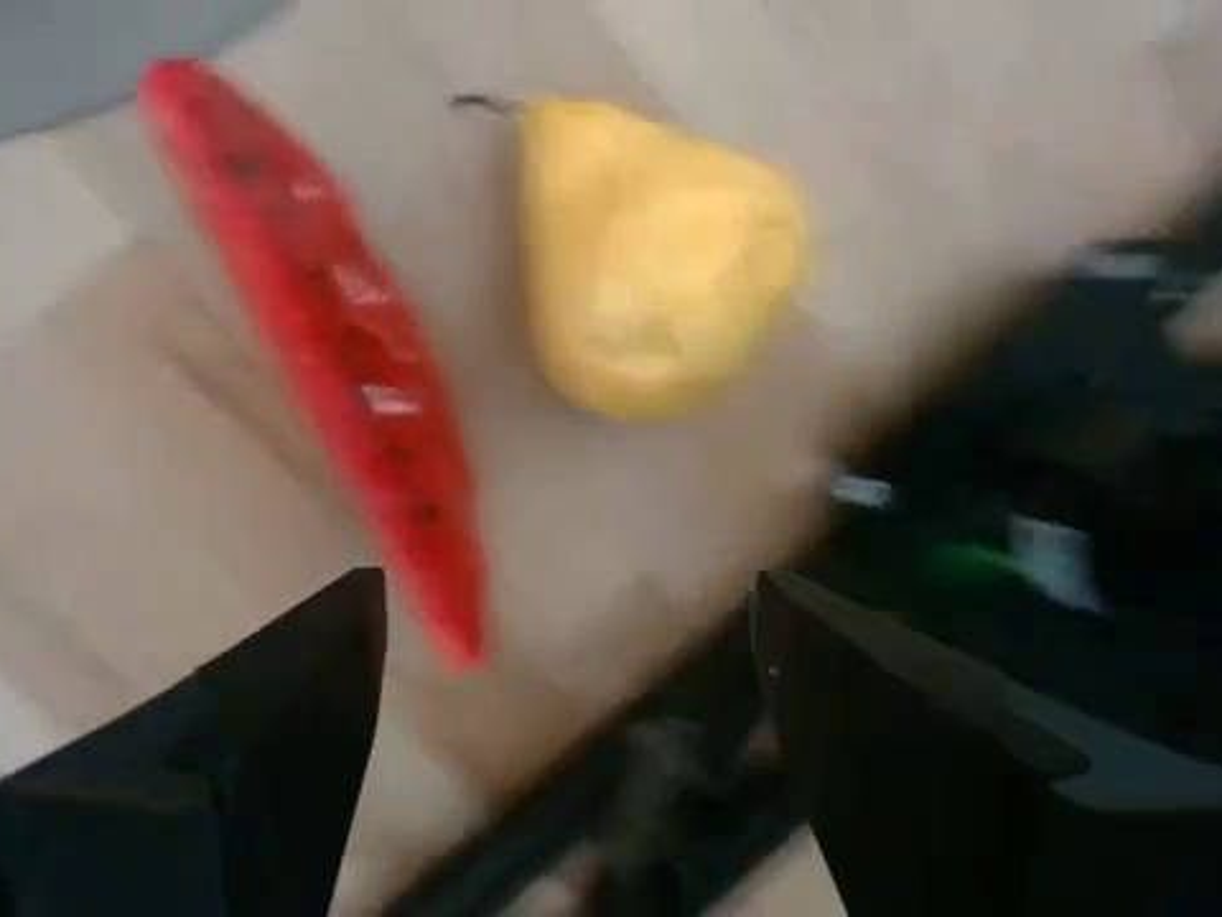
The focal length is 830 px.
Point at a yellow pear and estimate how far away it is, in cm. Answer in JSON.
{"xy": [660, 215], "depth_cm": 18.9}
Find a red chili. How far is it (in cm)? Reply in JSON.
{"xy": [378, 390], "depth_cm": 18.9}
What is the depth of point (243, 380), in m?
0.237
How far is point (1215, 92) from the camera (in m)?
0.279
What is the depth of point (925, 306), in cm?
27.2
